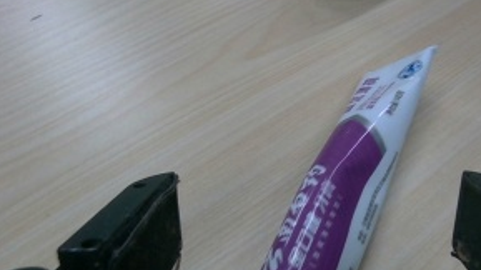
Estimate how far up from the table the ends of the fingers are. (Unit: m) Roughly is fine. 0.05
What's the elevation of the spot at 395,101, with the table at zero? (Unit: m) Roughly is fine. 0.03
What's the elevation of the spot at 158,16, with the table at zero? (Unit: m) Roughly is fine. 0.00
